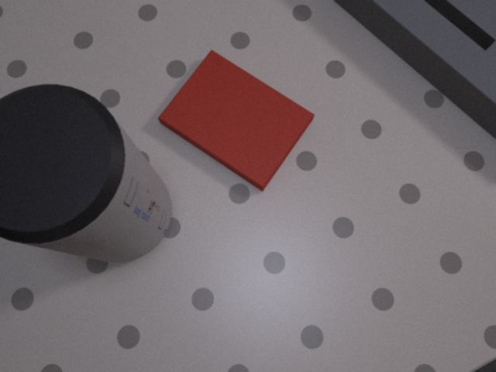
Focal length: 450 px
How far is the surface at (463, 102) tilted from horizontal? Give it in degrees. 90 deg
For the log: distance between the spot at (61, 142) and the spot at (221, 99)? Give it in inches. 6 inches
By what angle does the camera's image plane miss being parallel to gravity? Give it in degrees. 77 deg
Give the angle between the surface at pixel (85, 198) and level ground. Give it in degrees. 0 deg
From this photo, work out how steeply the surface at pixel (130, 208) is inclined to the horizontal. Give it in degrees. 90 deg
